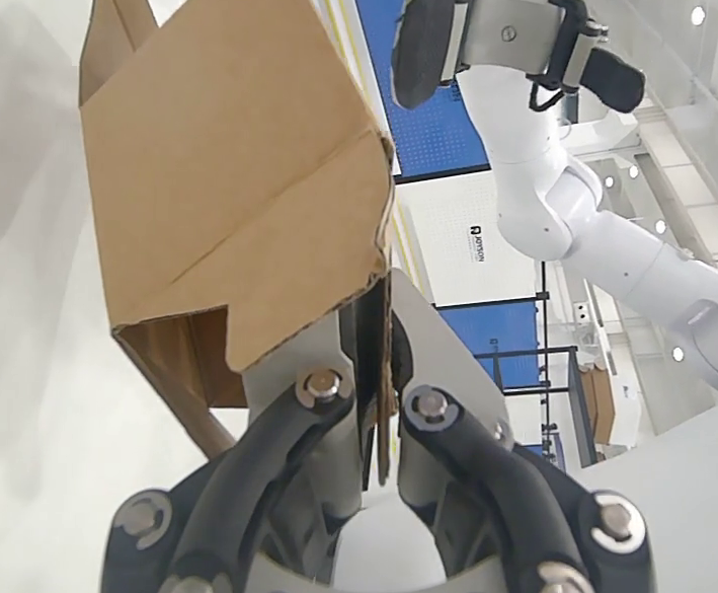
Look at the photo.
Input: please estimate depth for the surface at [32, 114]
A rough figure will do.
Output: 23 cm
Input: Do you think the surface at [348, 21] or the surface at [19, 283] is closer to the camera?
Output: the surface at [19, 283]
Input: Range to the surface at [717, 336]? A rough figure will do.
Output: 54 cm
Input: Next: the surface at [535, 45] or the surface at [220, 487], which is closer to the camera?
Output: the surface at [220, 487]
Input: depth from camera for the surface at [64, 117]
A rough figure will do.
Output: 25 cm
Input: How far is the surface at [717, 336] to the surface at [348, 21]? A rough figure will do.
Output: 299 cm
